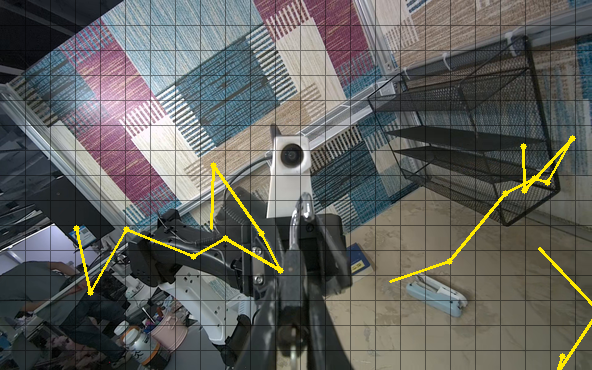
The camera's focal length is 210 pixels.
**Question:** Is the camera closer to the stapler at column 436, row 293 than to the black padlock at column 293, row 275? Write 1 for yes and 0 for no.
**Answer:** 0

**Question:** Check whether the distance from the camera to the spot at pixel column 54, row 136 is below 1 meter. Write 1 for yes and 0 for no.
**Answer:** 1

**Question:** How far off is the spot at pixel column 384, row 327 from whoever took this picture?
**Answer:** It's 0.459 meters away.

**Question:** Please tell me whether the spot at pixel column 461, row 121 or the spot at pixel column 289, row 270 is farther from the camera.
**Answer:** The more distant is the spot at pixel column 461, row 121.

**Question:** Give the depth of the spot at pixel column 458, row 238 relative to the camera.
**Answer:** Close to 0.536 meters.

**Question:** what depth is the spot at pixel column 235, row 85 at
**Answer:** Its depth is about 0.667 meters.

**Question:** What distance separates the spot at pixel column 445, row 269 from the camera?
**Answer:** Somewhere near 0.490 meters.

